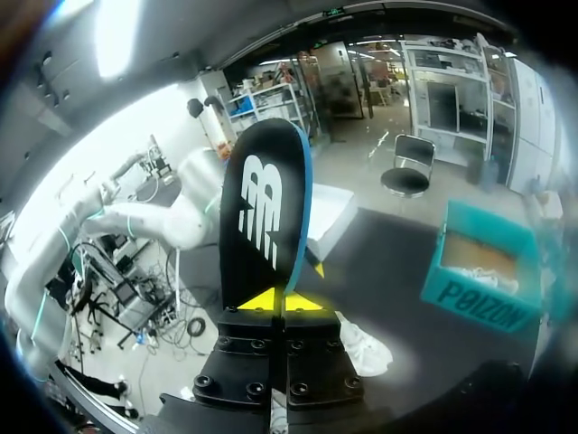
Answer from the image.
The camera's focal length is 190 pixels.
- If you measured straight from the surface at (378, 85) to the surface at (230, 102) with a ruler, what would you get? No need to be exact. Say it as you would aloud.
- four hundred four centimetres
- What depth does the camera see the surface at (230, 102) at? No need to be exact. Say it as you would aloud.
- four hundred eighteen centimetres
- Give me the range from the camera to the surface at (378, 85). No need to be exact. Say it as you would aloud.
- three hundred seventy-seven centimetres
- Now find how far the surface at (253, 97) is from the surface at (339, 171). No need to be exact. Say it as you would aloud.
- two hundred sixty-one centimetres
